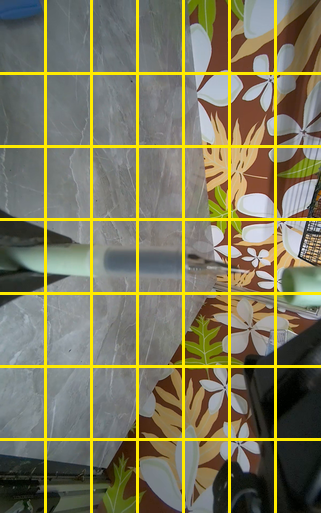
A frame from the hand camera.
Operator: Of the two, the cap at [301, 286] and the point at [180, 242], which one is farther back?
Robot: The point at [180, 242].
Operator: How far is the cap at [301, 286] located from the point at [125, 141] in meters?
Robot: ~0.352 m.
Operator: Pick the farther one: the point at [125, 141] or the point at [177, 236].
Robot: The point at [177, 236].
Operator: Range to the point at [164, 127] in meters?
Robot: ~0.388 m.
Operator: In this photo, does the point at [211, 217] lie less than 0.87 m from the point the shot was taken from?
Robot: Yes.
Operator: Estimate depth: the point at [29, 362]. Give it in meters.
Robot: ~0.265 m.
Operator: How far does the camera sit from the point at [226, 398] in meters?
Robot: ~0.566 m.
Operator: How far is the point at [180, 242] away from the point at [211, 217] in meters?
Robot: ~0.213 m.
